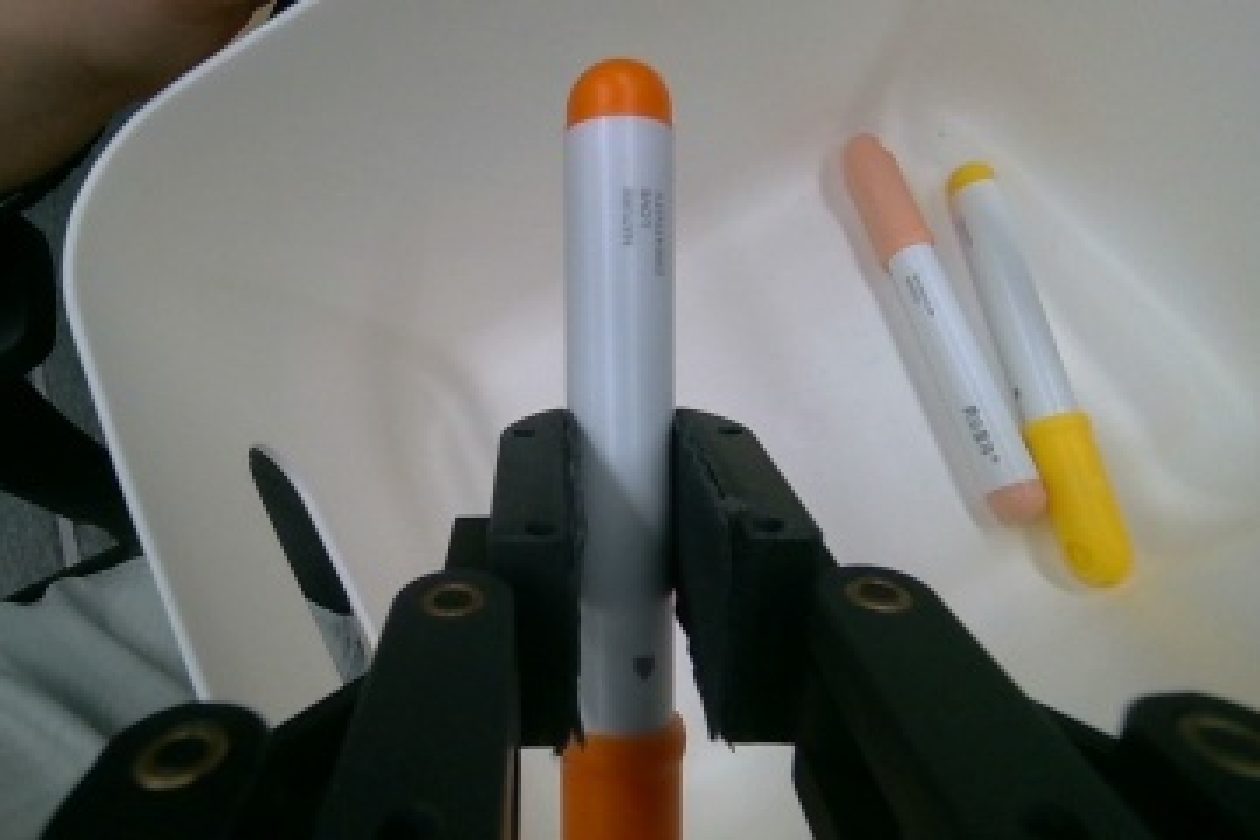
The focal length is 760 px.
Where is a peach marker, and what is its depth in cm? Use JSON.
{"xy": [939, 330], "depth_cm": 23.5}
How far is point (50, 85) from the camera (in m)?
0.247
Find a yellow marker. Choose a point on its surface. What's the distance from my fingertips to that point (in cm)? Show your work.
Where the fingertips would meet: pixel (619, 464), depth ≈ 11.2 cm
Yellow marker: pixel (1037, 397), depth ≈ 22.3 cm
Ahead = object depth − fingertip depth = 22.3 − 11.2 = 11.1 cm
Right of the fingertips ≈ 13.3 cm
Down from the fingertips ≈ -1.3 cm
Straight-line distance = √(ahead² + right² + down²) = √(11.1² + 13.3² + (-1.3)²) = 17.4 cm
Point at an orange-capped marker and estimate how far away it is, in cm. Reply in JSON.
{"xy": [621, 351], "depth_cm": 8.8}
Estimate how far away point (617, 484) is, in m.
0.091
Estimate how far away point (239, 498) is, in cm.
14.5
